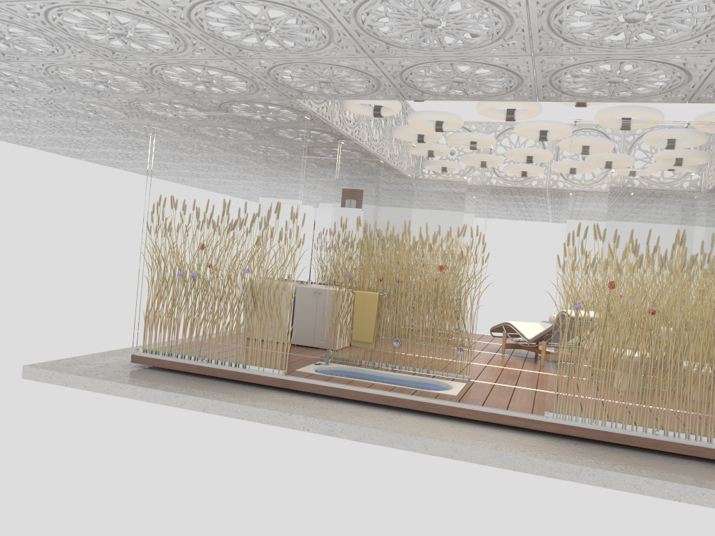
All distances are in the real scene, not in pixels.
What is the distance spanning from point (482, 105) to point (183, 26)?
350 cm

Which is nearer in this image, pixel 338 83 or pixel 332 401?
pixel 338 83

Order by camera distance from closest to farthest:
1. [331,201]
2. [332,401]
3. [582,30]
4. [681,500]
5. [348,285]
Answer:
[582,30], [681,500], [332,401], [348,285], [331,201]

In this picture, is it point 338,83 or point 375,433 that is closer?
point 375,433

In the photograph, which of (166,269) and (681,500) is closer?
(681,500)

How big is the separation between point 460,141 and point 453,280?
9.87 feet

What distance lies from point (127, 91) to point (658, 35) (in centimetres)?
518

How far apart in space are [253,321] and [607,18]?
13.6 ft

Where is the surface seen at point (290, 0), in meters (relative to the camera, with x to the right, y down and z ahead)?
(-0.42, -1.65, 3.82)

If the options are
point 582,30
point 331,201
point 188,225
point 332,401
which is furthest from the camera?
point 331,201

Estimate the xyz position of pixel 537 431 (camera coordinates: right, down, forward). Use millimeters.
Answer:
(1623, 1472, 5568)

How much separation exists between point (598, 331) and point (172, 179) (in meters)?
4.48

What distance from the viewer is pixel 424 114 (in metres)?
7.55

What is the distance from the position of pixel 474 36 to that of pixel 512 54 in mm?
1463

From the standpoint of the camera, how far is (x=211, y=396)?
5778 millimetres

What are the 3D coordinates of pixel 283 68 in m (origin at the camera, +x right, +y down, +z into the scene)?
(-0.63, -1.70, 5.29)

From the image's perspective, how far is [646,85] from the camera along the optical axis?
15.9 feet

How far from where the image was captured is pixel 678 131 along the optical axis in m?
5.11

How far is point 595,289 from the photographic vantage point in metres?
5.29

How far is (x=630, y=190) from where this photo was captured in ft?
17.1

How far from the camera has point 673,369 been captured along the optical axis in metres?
5.10

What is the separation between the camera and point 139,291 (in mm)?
6697

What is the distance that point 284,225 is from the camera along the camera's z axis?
6180 millimetres
